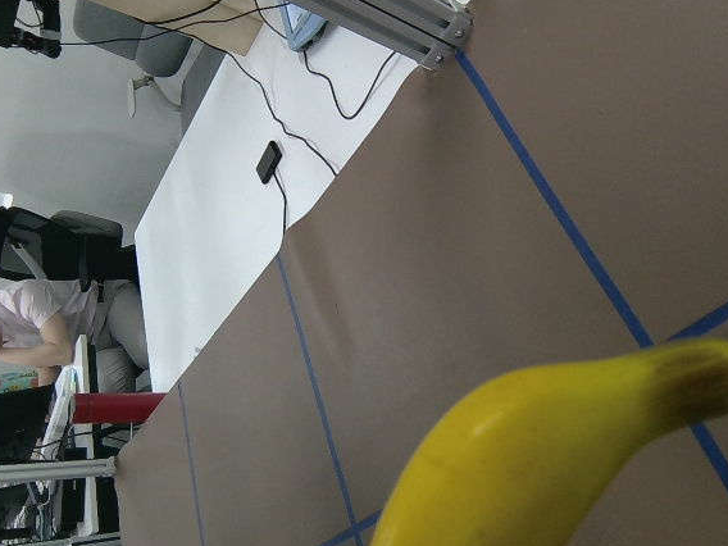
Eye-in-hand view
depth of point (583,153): 501 mm
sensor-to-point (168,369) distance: 1451 mm
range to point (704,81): 431 mm
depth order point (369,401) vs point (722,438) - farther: Point (369,401)
